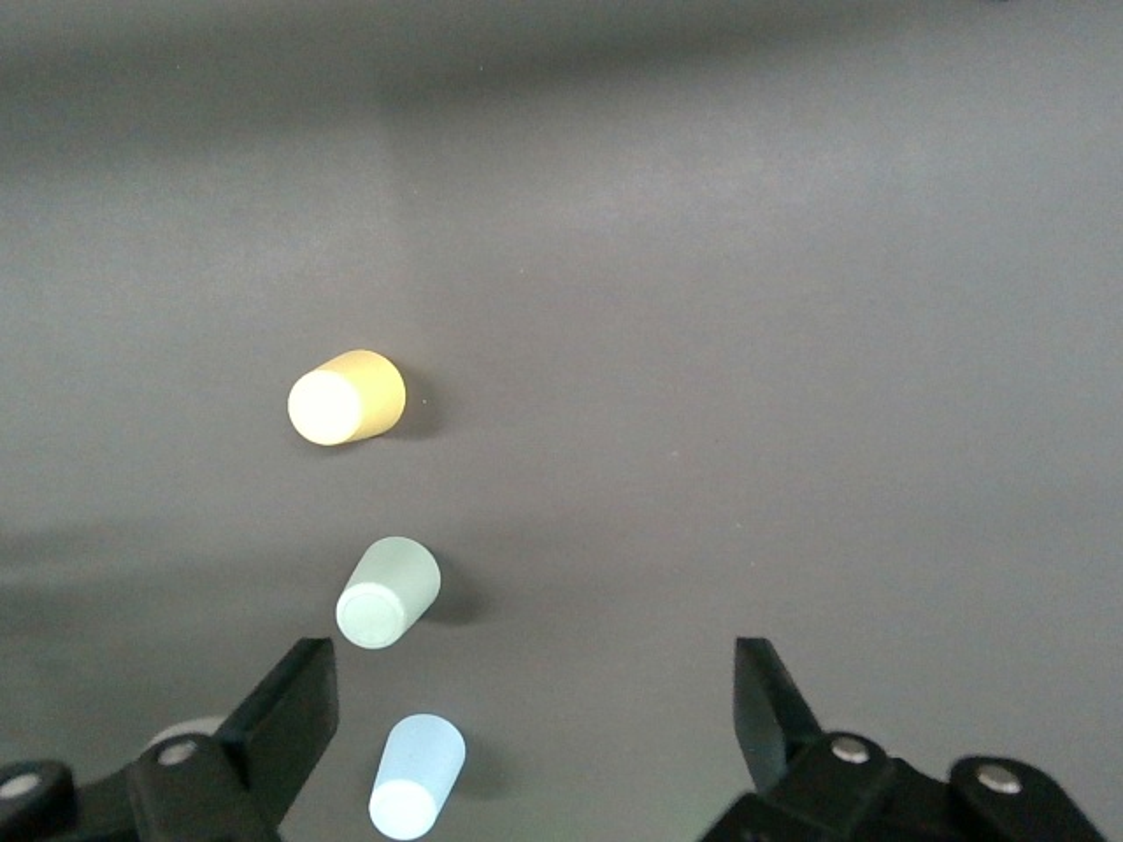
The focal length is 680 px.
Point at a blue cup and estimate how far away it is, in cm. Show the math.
Pixel: (418, 776)
Endpoints: (379, 765), (451, 789)
Size in pixels = sqrt((451 - 379)^2 + (789 - 765)^2) = 76 px
True size ≈ 6.6 cm
Distance from the camera = focal length * true size / size in pixels = 680 * 6.6 / 76 = 59.1 cm
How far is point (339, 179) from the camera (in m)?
0.559
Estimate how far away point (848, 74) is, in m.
0.533
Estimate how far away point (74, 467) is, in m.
0.612
